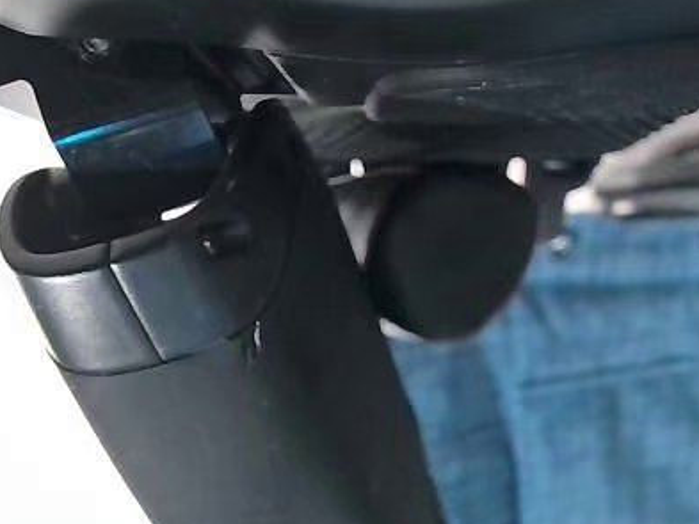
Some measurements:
How far into the scene is point column 369, row 455, counting from the camera in millimetres?

72mm

How far into the scene is point column 457, row 277, counting from the camera in millimetres?

83mm

How far into the scene is point column 321, row 292, counting from the camera in millimetres?

68mm

How far into the scene is point column 297, row 480, counting from the camera in millimetres?

68mm

